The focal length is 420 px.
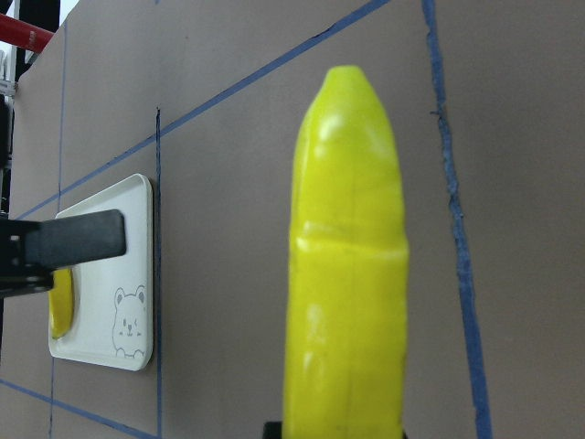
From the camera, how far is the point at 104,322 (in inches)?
25.56

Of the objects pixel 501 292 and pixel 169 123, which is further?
pixel 169 123

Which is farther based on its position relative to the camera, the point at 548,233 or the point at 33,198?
the point at 33,198

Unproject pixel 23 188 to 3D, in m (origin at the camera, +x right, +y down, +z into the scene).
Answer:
(-0.670, -0.073, 1.045)

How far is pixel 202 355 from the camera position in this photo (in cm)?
47.1

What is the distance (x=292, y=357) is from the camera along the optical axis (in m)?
0.110

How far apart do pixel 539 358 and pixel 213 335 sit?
320mm

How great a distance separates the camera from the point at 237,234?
1.466ft

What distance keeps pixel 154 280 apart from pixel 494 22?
1.553 feet

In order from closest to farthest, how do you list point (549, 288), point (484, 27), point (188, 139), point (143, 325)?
point (549, 288), point (484, 27), point (188, 139), point (143, 325)

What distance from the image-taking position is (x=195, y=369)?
47.9cm

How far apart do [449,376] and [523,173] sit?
0.139 metres

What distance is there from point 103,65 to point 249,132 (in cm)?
45.3

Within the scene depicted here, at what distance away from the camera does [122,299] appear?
0.615 meters

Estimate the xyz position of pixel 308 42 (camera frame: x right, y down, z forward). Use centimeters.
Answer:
(1.4, -16.5, 39.7)

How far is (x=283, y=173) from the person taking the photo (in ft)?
1.331

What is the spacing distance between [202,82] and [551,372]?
1.499 feet

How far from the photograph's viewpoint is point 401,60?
325 millimetres

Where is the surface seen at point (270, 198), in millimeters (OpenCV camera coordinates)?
(-23, -20, 416)

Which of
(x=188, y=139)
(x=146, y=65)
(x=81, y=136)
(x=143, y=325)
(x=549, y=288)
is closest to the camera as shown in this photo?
(x=549, y=288)

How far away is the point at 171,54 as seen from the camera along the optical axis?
579mm

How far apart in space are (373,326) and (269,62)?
383mm
